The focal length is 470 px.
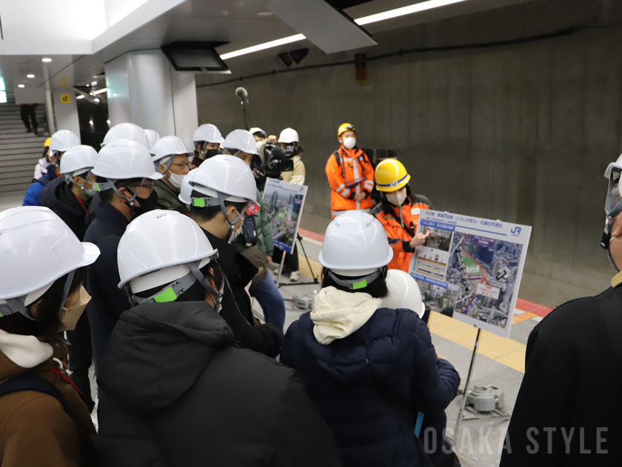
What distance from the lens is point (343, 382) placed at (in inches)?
64.4

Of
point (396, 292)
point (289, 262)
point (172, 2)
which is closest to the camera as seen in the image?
point (396, 292)

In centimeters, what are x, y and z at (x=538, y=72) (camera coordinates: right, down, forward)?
(301, -213, 622)

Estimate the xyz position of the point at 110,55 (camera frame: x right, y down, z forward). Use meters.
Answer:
(-3.18, -2.83, 7.47)

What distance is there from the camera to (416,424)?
80.3 inches

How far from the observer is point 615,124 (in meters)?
5.43

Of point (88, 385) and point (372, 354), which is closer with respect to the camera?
point (372, 354)

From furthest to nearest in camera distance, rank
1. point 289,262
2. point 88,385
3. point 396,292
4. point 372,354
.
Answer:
point 289,262 > point 88,385 > point 396,292 > point 372,354

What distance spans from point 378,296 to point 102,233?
167cm

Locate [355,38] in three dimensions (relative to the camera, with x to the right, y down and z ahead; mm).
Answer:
(438, -1909, 4598)

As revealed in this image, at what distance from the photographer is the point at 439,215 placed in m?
3.51

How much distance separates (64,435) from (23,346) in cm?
26

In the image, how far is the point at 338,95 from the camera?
1038cm

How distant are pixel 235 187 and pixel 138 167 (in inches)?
34.7

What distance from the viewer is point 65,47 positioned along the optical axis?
745cm

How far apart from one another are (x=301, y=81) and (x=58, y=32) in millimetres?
5441

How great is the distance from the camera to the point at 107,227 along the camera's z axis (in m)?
2.75

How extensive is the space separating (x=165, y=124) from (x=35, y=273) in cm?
618

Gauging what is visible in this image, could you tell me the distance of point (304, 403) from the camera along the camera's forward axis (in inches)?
45.4

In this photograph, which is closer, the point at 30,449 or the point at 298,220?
the point at 30,449

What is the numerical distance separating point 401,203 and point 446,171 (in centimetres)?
409

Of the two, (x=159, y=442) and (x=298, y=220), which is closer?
(x=159, y=442)

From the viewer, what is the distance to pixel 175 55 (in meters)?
6.83
